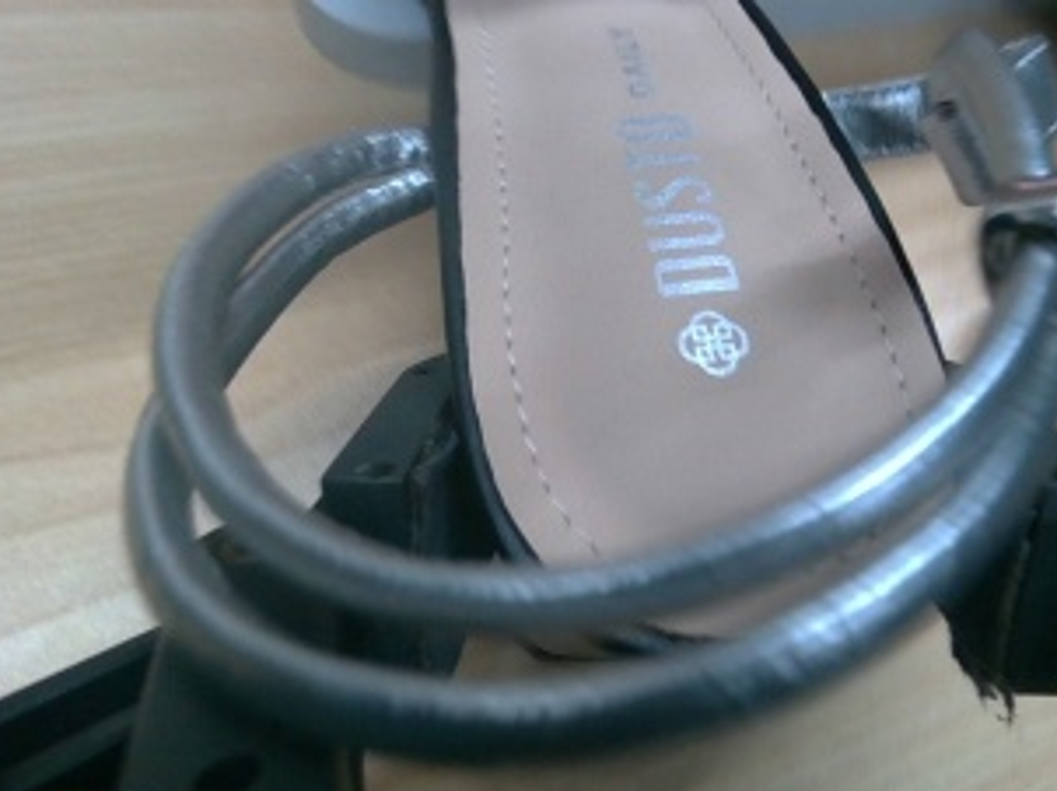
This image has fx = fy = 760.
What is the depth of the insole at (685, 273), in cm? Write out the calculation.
Actual span ≈ 4.6 cm
Edge pixels: (465, 284), (902, 263)
Apparent span = √((902 − 465)² + (284 − 263)²) = 438 px
Distance = focal length × actual span / apparent span = 760 × 4.6 / 438 = 8.0 cm
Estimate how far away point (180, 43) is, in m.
0.14
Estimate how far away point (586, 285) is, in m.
0.08
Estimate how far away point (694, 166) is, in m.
0.08
